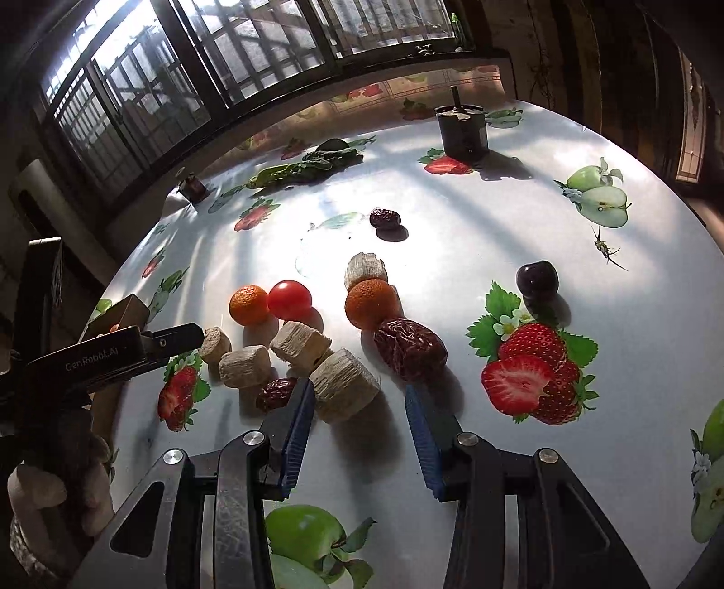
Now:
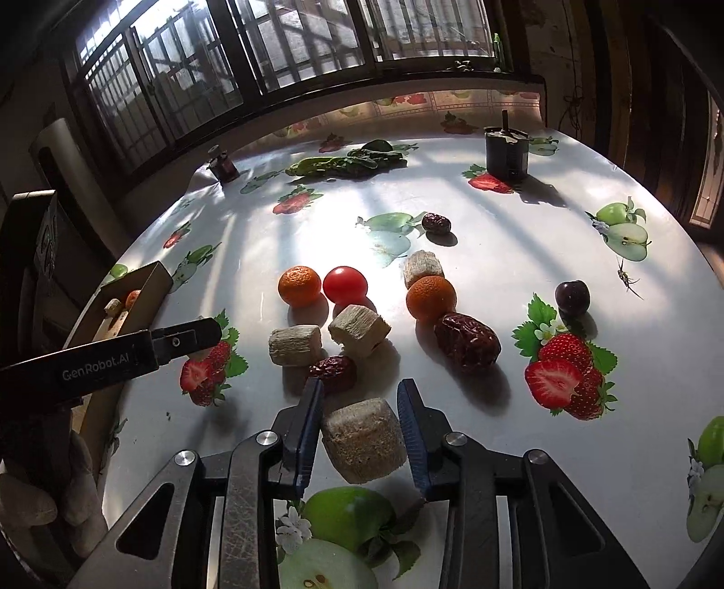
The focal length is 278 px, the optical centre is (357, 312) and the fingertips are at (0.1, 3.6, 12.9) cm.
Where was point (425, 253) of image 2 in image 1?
[364, 255]
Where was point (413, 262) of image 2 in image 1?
[351, 266]
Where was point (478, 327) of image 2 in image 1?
[416, 333]
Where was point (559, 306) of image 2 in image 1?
[523, 292]
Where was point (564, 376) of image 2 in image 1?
[529, 375]
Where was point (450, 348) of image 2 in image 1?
[390, 357]
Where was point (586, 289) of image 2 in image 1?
[552, 270]
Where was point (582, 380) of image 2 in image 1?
[553, 377]
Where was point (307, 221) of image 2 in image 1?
[264, 235]
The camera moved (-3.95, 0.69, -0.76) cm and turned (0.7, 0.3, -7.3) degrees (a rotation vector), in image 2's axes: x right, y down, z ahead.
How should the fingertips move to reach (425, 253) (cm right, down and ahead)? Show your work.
In image 1: (364, 255)
Lens distortion: small
With the camera's turn undone = (364, 255) rotated by (-0.7, -0.3, 7.3) degrees = (369, 260)
Shift in x = 369 - 425 = -56 px
Pixels from centre = 369 - 357 = 12 px
Depth = (focal length · move right - pixels from centre · move ahead) / shift = (278 · (-3.95) - 12 · (-0.76)) / (-56) = (-1098.1 - (-9.12)) / (-56) = -1088.98 / (-56) = 19.4 cm
Right of the camera ≈ 4.9 cm
Down from the camera ≈ -4.3 cm
From the fingertips = (right, down, depth) - fingertips = (4.9, -4.3, 19.4) - (0.1, 3.6, 12.9) = (4.8, -7.9, 6.5) cm
Would the fingertips close on that exact spot? no
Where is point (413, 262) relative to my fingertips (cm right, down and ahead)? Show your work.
In image 1: (351, 266)
Lens distortion: small
With the camera's turn undone = (351, 266) rotated by (-0.7, -0.3, 7.3) degrees = (355, 269)
Shift in x = 355 - 413 = -58 px
Pixels from centre = 355 - 357 = -2 px
Depth = (focal length · move right - pixels from centre · move ahead) / shift = (278 · (-3.95) - (-2) · (-0.76)) / (-58) = (-1098.1 - 1.52) / (-58) = -1099.62 / (-58) = 19.0 cm
Right of the camera ≈ 3.9 cm
Down from the camera ≈ -3.6 cm
From the fingertips = (right, down, depth) - fingertips = (3.9, -3.6, 19.0) - (0.1, 3.6, 12.9) = (3.8, -7.2, 6.1) cm
Would the fingertips close on that exact spot? no
